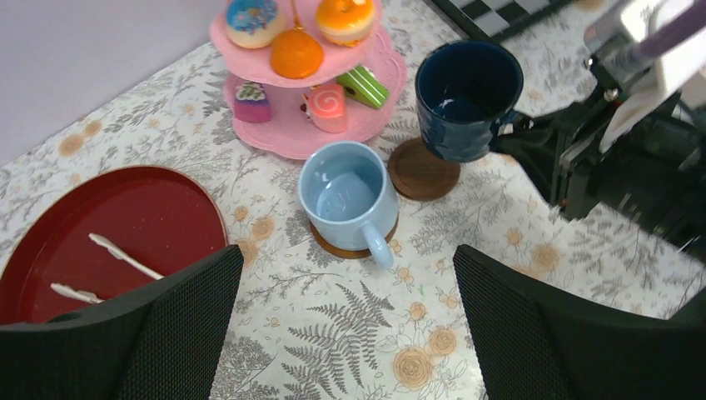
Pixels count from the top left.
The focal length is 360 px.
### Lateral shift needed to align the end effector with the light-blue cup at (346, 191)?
left 0.8 cm

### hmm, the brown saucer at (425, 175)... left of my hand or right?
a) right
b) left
a)

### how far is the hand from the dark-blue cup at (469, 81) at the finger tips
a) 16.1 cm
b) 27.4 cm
b)

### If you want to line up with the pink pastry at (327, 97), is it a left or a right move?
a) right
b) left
b)

